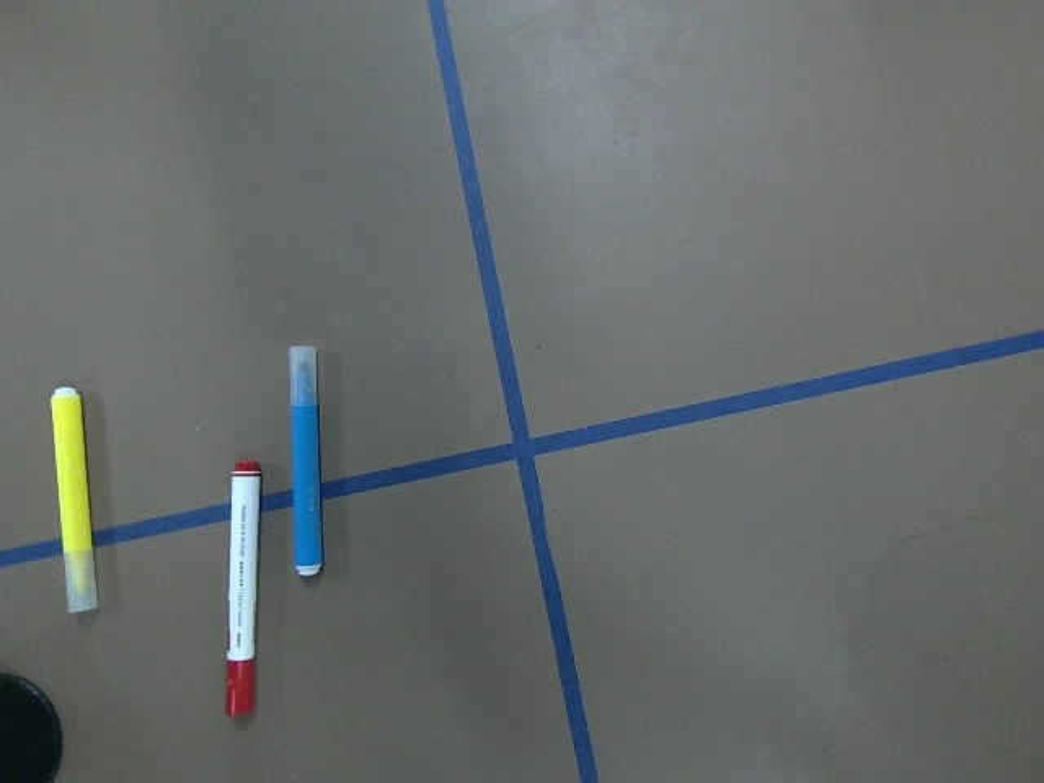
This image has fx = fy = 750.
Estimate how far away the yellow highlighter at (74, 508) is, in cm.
44.5
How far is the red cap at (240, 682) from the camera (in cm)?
41.7
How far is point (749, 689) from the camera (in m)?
0.419
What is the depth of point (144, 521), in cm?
45.1
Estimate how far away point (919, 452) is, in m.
0.422
